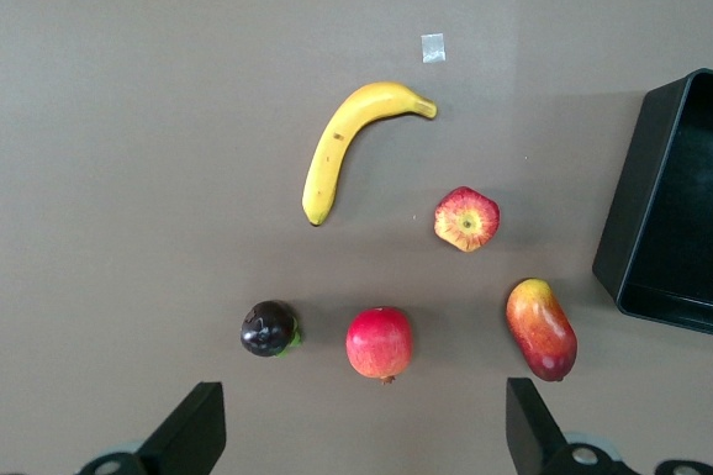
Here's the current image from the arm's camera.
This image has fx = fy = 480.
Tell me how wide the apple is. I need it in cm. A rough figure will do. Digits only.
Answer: 6
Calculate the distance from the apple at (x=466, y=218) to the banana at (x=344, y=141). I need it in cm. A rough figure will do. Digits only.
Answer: 15
